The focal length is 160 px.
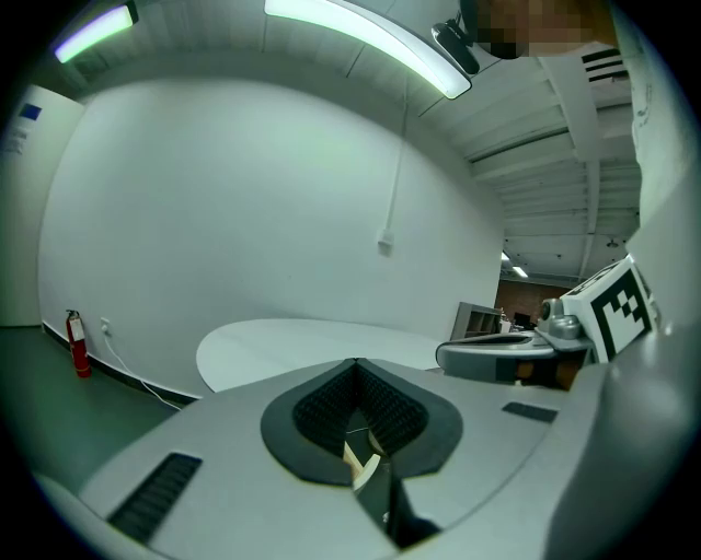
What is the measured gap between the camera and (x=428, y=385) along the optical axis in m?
0.067

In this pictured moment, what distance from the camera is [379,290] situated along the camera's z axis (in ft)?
3.467

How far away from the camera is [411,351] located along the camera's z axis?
2.427 ft

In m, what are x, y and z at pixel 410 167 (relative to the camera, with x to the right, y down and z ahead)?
(0.435, -0.832, 1.064)

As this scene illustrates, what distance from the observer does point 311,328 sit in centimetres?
77.4

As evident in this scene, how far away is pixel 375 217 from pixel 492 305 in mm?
1940

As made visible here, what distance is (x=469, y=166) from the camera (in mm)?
1354

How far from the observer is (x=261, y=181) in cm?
73.4

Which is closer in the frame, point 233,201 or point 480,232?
point 233,201

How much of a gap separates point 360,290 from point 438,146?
149.1 cm

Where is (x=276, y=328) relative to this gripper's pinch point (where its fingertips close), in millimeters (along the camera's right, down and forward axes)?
(-335, 164, 554)

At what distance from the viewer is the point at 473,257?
144.1 centimetres

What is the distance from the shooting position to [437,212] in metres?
1.196

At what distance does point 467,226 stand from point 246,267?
1.806 meters

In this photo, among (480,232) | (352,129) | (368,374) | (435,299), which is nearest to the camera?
(368,374)

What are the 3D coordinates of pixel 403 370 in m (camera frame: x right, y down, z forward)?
(0.031, 0.055, 0.089)

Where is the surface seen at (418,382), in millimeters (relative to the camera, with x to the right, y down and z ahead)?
(33, 52, 71)

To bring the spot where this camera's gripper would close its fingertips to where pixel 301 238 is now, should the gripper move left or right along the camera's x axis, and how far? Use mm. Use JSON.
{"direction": "left", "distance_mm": 276}

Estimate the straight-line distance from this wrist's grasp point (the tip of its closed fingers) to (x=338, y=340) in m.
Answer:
0.642

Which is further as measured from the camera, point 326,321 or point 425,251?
point 425,251

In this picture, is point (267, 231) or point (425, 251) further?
point (425, 251)

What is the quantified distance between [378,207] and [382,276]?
17.54 inches

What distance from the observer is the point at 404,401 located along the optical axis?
2.42 inches

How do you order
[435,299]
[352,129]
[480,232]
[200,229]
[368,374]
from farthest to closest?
1. [480,232]
2. [435,299]
3. [352,129]
4. [200,229]
5. [368,374]

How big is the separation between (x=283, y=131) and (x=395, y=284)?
1198 millimetres

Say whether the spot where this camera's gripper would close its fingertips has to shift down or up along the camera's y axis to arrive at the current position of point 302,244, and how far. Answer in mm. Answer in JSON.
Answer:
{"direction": "up", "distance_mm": 237}

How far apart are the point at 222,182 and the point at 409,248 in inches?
47.36
